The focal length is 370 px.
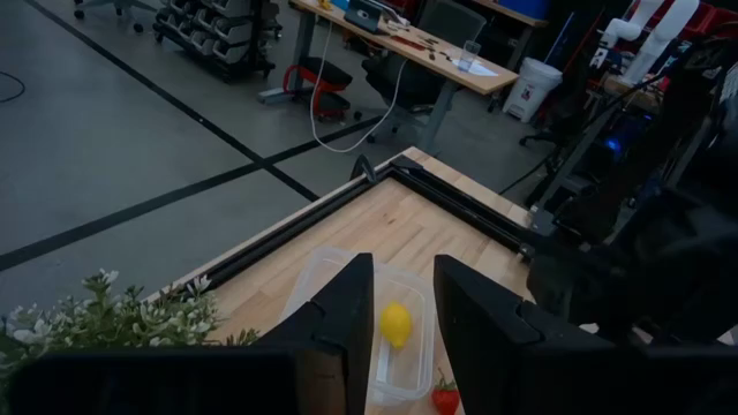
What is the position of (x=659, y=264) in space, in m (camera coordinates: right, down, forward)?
(0.194, 0.036, 0.249)

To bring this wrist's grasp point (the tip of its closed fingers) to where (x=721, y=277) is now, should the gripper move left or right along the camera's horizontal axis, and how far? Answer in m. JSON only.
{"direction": "right", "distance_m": 0.209}

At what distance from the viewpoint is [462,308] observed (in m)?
0.081

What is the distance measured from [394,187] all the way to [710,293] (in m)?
0.623

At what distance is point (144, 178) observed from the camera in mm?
2001

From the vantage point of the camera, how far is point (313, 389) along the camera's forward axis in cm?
4.2

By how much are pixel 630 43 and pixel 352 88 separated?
2476 millimetres

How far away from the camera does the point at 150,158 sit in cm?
214.2

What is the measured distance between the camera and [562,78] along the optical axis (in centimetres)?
426.0

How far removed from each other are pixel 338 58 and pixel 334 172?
241.5 centimetres

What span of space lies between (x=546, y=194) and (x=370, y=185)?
6.764ft

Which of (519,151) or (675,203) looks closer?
(675,203)

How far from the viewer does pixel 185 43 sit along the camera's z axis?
131.20 inches

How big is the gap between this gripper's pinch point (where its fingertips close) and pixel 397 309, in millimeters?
388

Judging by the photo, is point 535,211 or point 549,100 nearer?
point 535,211

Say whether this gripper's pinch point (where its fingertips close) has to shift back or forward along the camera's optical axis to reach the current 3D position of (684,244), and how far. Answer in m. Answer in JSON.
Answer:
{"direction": "forward", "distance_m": 0.129}

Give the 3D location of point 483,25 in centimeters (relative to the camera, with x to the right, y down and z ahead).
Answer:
(87.4, -144.2, 288.5)

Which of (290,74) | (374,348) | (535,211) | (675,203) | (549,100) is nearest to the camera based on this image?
(675,203)

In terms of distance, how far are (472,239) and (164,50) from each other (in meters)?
3.676

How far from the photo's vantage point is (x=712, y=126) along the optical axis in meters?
0.273

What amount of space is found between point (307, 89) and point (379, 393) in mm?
3480

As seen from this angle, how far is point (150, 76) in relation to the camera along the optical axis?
291.1 cm

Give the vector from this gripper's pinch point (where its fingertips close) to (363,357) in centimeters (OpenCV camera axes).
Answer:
(-1.2, 1.3, -2.8)

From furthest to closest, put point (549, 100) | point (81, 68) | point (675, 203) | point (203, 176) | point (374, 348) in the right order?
1. point (549, 100)
2. point (81, 68)
3. point (203, 176)
4. point (374, 348)
5. point (675, 203)

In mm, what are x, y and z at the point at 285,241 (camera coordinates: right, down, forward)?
(-134, 47, 581)

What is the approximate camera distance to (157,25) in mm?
3406
